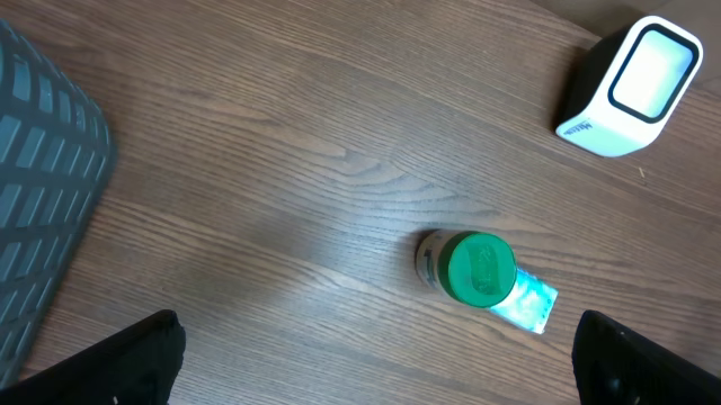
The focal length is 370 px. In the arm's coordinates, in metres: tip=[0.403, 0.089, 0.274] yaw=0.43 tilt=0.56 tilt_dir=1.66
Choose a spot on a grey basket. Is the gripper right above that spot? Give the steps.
Grey basket: at (56, 141)
Going straight down, the gripper lands at: (303, 255)
Offset right in the picture ≈ -0.158 m
Offset up in the picture ≈ 0.079 m
Picture right, in the arm's axes = (cos(yaw), sin(yaw)) = (cos(0.43), sin(0.43)) = (0.909, 0.417)
Picture up, in the arm's axes = (-sin(yaw), cos(yaw)) = (-0.417, 0.909)
Move = offset right × picture right + offset up × picture up = -0.158 × (0.909, 0.417) + 0.079 × (-0.417, 0.909) = (-0.177, 0.006) m
Target = tip + move = (0.403, 0.089) + (-0.177, 0.006) = (0.226, 0.095) m
Distance to move = √((-0.177)² + 0.006²) = 0.177 m
Lined up (within 0.02 m)? 0.177 ≥ 0.02, so no
